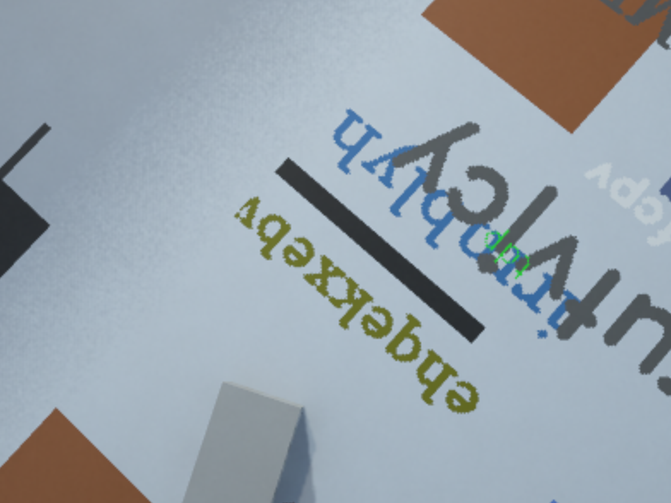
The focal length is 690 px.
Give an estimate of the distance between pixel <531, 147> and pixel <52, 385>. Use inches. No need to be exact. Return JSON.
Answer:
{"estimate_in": 8}
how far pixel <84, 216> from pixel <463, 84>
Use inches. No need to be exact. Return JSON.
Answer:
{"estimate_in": 6}
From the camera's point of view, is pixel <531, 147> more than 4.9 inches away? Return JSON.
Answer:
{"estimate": true}
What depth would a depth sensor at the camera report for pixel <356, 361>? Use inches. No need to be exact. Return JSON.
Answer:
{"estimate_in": 9}
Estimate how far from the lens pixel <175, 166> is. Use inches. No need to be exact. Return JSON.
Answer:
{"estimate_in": 10}
